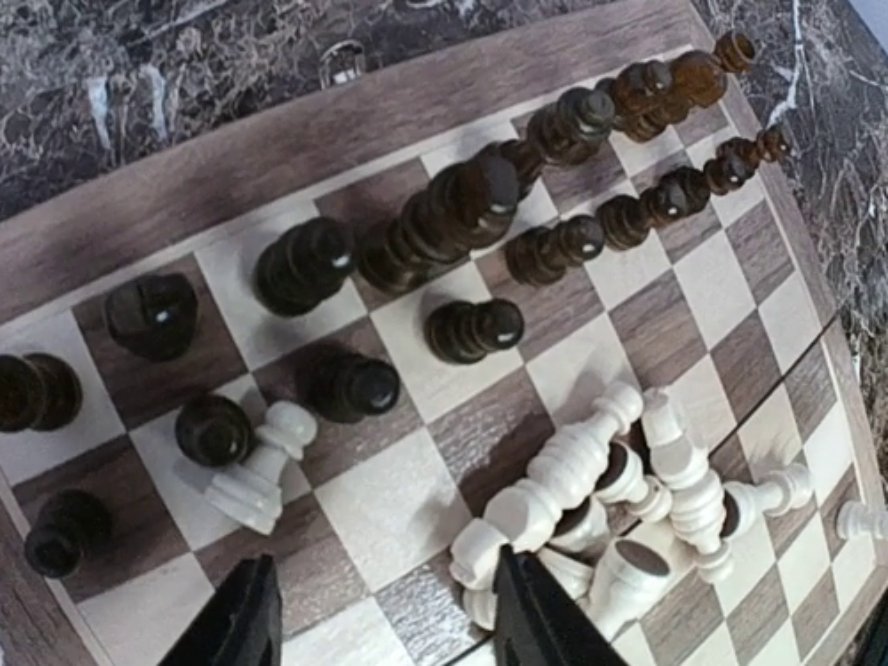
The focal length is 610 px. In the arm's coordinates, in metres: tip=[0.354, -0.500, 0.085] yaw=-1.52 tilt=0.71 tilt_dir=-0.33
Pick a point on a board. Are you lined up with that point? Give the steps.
Board: at (714, 311)
Going straight down, the gripper lands at: (335, 537)
Error right in the image ≈ 0.122 m
Error up in the image ≈ 0.054 m
Image right, in the arm's axes = (cos(yaw), sin(yaw)) = (cos(-1.52), sin(-1.52)) = (0.051, -0.999)
Image up, in the arm's axes = (-sin(yaw), cos(yaw)) = (0.999, 0.051)
Move = error right · image right + error up · image up = 0.122 · (0.051, -0.999) + 0.054 · (0.999, 0.051) = (0.060, -0.119) m
Goal = tip + move = (0.354, -0.500) + (0.060, -0.119) = (0.414, -0.619) m
Length of the move = √(0.060² + (-0.119)²) = 0.133 m
Lined up (within 0.02 m)? 0.133 ≥ 0.02, so no
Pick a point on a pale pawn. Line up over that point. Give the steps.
Pale pawn: at (244, 492)
Going straight down, the gripper lands at: (335, 537)
Error right in the image ≈ -0.021 m
Error up in the image ≈ 0.013 m
Image right, in the arm's axes = (cos(yaw), sin(yaw)) = (cos(-1.52), sin(-1.52)) = (0.051, -0.999)
Image up, in the arm's axes = (-sin(yaw), cos(yaw)) = (0.999, 0.051)
Move = error right · image right + error up · image up = -0.021 · (0.051, -0.999) + 0.013 · (0.999, 0.051) = (0.012, 0.022) m
Goal = tip + move = (0.354, -0.500) + (0.012, 0.022) = (0.366, -0.478) m
Length of the move = √(0.012² + 0.022²) = 0.025 m
Lined up before the move (within 0.02 m)? 0.025 ≥ 0.02, so no
